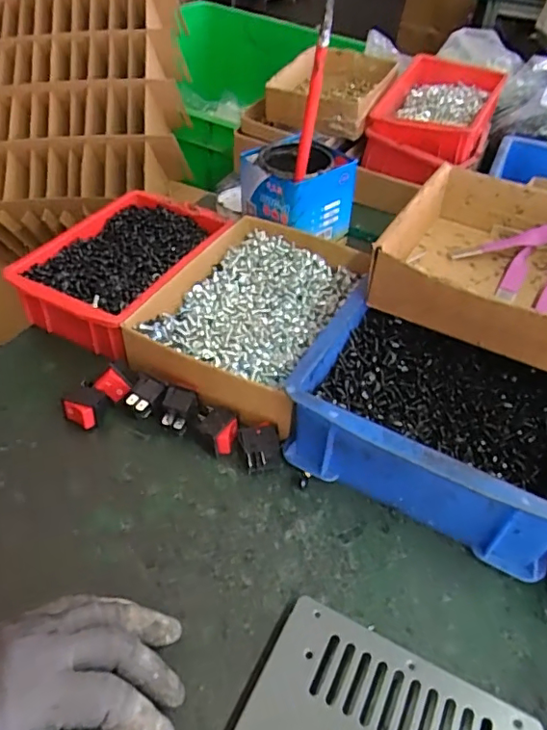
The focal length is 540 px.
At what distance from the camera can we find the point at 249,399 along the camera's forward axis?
1.362ft

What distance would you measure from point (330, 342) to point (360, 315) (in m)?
0.058

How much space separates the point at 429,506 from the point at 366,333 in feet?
0.483

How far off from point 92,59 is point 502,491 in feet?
2.723

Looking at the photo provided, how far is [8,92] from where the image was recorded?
785 mm

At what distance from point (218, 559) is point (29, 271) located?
1.018 feet

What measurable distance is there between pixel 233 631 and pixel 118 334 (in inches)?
9.66

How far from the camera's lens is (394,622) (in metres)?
0.343

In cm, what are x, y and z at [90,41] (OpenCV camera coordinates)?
(-27.2, -47.9, 79.8)

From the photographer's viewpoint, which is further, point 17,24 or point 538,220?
point 17,24

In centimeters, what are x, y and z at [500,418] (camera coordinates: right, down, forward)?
(17.8, 4.2, 42.3)

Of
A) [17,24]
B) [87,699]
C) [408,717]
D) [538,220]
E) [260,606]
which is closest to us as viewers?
[87,699]

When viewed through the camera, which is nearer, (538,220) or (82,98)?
(538,220)

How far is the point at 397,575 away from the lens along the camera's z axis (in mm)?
365

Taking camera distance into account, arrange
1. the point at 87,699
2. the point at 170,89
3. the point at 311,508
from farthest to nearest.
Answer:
the point at 170,89
the point at 311,508
the point at 87,699

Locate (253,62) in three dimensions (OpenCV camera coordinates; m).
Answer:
(-0.050, -0.770, 1.368)

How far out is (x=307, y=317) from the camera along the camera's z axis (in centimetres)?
51.6

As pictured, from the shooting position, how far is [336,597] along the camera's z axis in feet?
1.157

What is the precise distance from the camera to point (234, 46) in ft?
4.341

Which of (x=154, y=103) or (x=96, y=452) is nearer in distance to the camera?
(x=96, y=452)

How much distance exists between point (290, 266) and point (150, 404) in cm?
21.6

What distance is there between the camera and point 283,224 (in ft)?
1.854

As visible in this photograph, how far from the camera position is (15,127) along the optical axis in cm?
83.1
